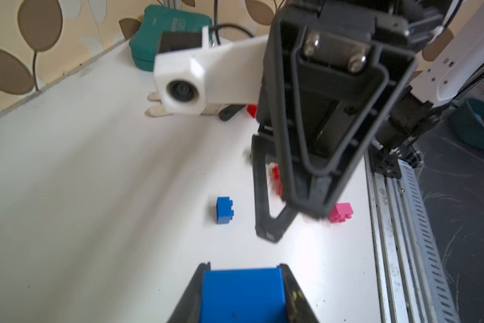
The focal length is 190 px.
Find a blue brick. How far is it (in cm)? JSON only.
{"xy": [223, 207], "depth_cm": 29.5}
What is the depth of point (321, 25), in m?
0.088
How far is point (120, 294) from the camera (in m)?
0.236
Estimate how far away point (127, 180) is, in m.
0.316
